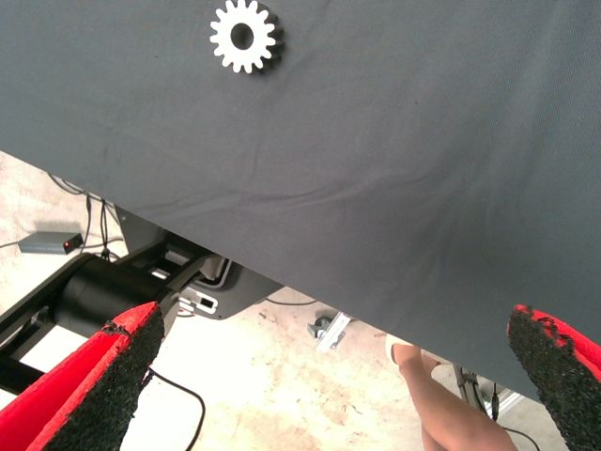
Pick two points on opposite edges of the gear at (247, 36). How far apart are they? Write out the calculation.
True span ≈ 3.9 cm
Edge pixels: (211, 36), (274, 36)
Span in pixels = 274 − 211 = 63 px
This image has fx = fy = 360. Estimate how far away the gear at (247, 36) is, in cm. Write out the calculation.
Distance = focal length × true span ÷ span in pixels = 360 × 3.9 ÷ 63 = 22.3 cm
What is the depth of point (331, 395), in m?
1.945
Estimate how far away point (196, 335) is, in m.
1.879
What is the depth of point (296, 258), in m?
0.308
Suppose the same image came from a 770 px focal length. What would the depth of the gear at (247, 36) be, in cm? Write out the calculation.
Distance = focal length × true span ÷ span in pixels = 770 × 3.9 ÷ 63 = 47.7 cm
